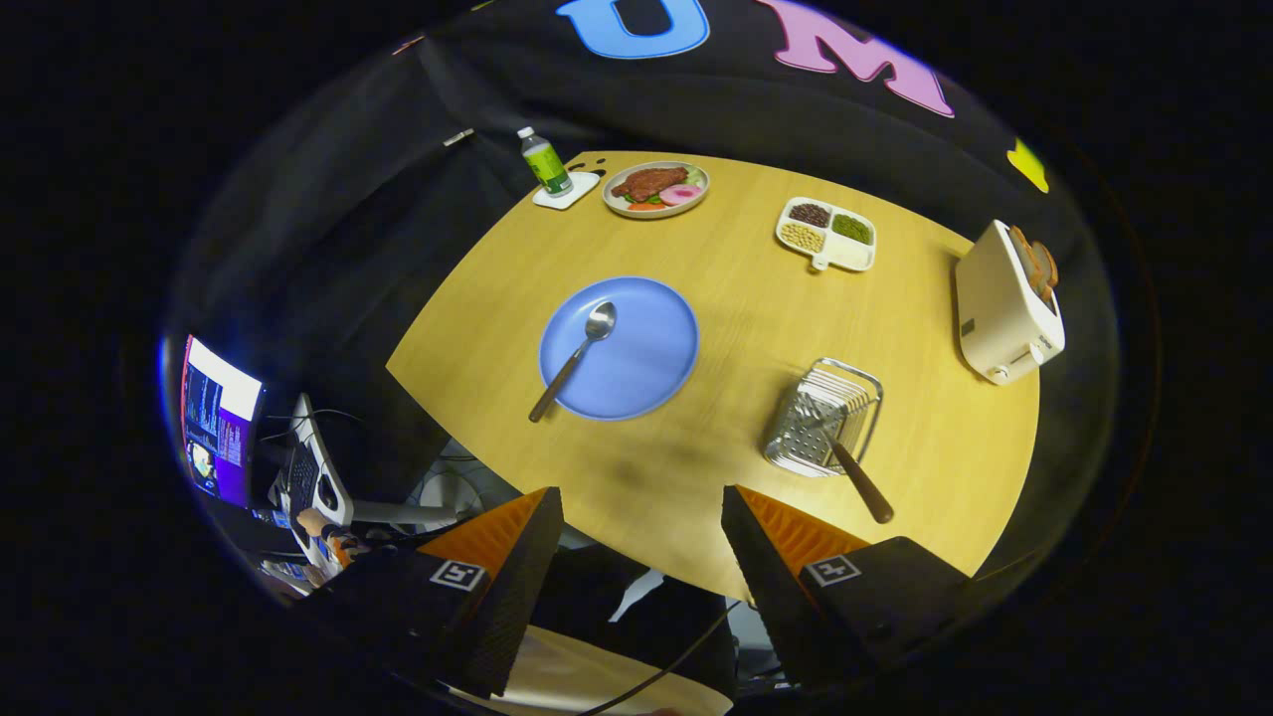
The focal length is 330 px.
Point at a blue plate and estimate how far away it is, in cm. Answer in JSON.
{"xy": [646, 363], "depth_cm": 37.8}
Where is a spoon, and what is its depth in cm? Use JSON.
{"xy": [577, 358], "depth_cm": 38.4}
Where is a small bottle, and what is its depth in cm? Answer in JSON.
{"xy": [544, 161], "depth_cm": 48.4}
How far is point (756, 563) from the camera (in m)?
0.091
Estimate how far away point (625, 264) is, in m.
0.461
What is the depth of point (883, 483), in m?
0.255
